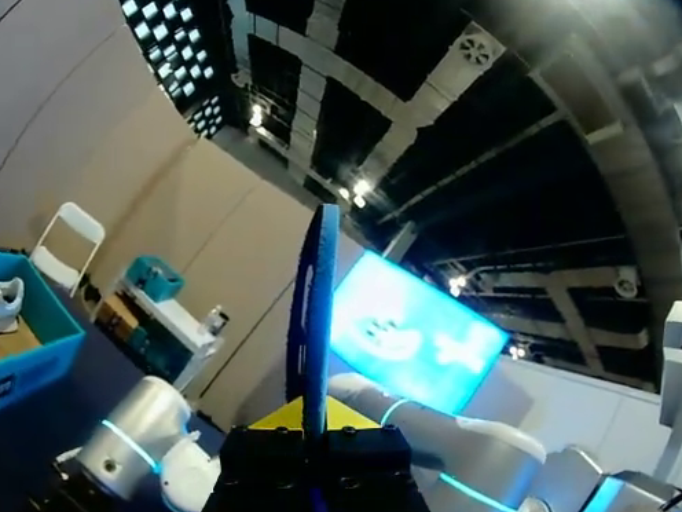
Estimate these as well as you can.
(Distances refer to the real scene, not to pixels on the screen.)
What distance is there between pixel x=209, y=398 and pixel x=539, y=354? Write numbers in words.
seven hundred sixty-nine centimetres

What distance is there between pixel x=461, y=233 and pixel x=124, y=414? Write numbers in words.
six hundred seven centimetres

What distance is there between pixel x=124, y=220 and pixel x=110, y=490? Write numbers in words.
two hundred fifty centimetres

